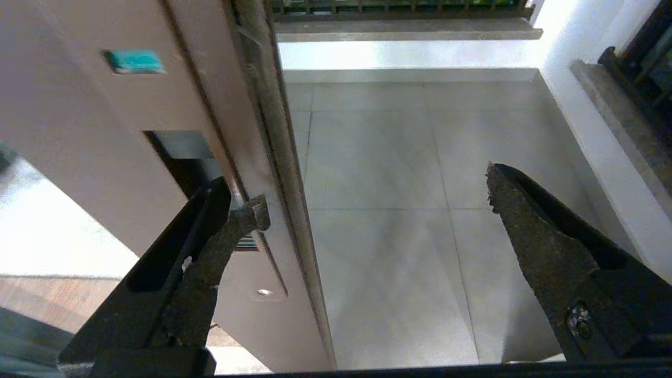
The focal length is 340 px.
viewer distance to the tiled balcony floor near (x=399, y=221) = 1.3 m
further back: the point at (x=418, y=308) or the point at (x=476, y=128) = the point at (x=476, y=128)
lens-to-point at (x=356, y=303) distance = 1.1 m
